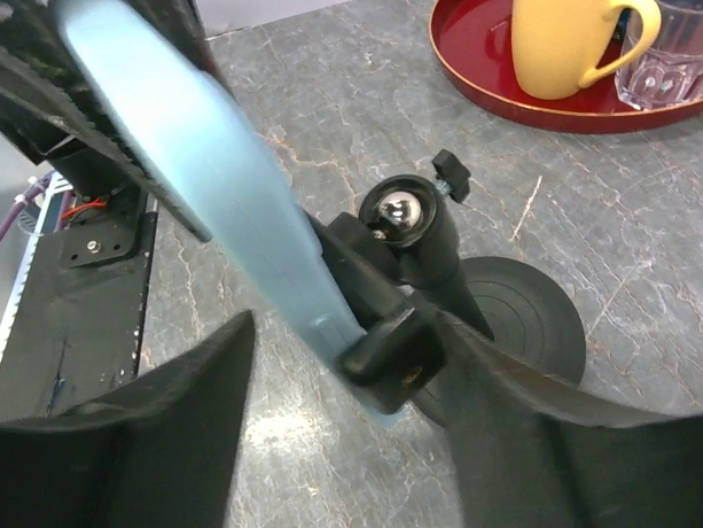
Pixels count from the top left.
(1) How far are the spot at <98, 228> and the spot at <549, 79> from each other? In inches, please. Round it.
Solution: About 17 inches apart.
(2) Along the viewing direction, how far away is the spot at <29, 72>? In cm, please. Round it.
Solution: 7 centimeters or so.
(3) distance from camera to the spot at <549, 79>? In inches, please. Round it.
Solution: Looks like 15 inches.
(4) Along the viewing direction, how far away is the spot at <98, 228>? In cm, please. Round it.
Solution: I'd say 41 centimeters.
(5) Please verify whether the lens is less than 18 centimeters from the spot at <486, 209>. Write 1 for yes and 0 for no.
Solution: 0
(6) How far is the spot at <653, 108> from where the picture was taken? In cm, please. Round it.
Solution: The depth is 37 centimeters.
